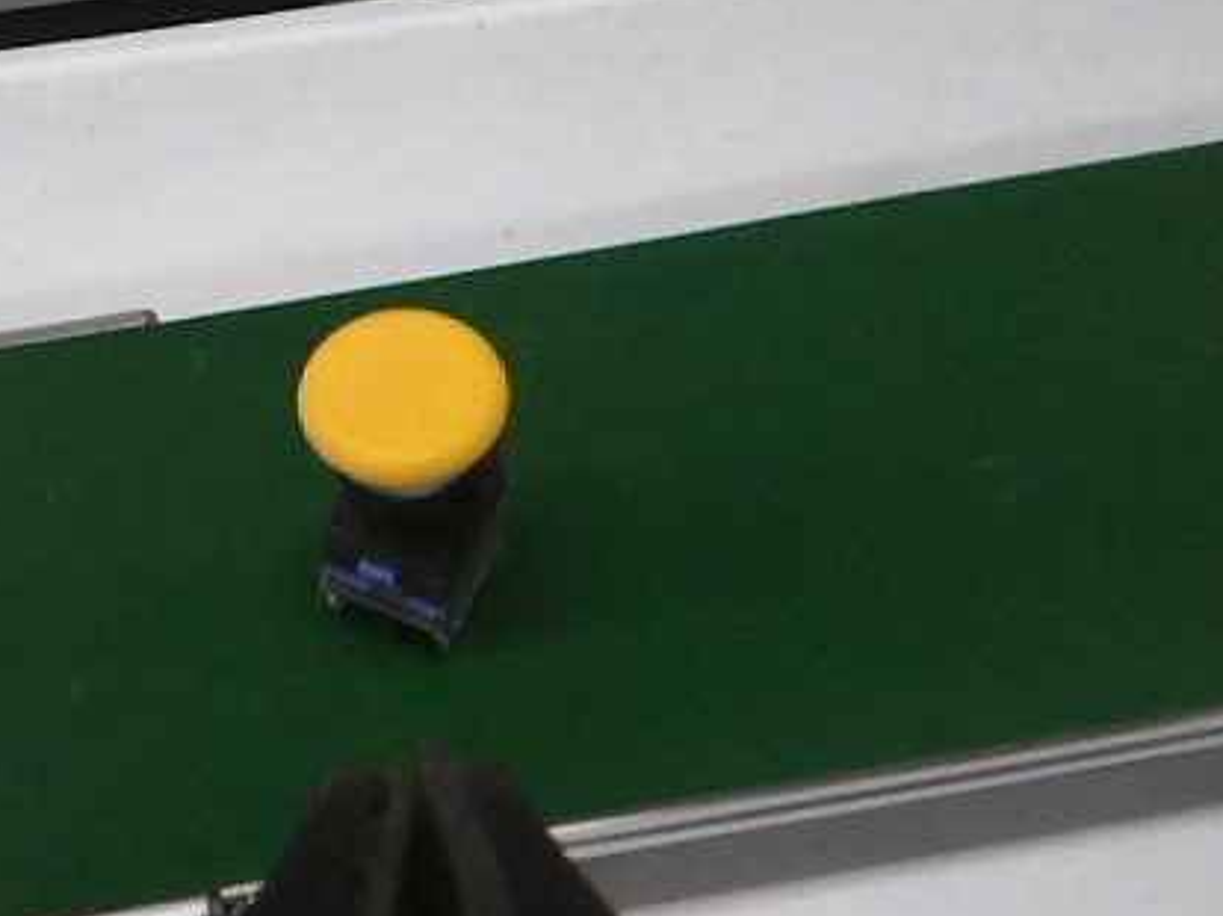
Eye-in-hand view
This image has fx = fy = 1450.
[request] Suppose the image were accidentally flipped left-to-right. On which side of centre would the yellow button near [406, 391] then be, left or right?
[reply] right
[request] To centre the yellow button near [406, 391] by extending the frame, which side should I extend, right or left?
[reply] left
